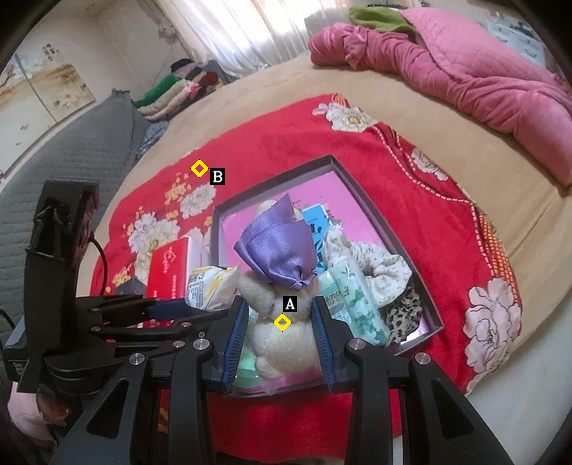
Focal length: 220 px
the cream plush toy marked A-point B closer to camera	the cream plush toy marked A
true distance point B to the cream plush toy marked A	55.9 cm
